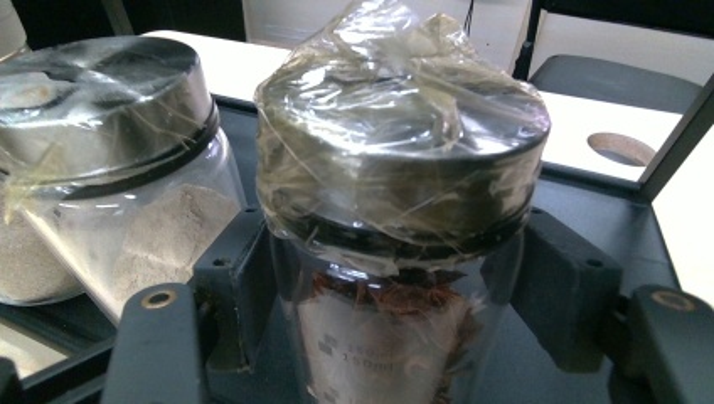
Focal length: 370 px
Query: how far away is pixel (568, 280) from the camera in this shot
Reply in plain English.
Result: The z-distance from the camera to pixel (568, 280) is 7.2 centimeters.
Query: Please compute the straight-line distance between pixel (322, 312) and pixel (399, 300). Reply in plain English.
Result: The estimated distance from pixel (399, 300) to pixel (322, 312) is 1.6 centimeters.
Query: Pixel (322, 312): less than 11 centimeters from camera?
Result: yes
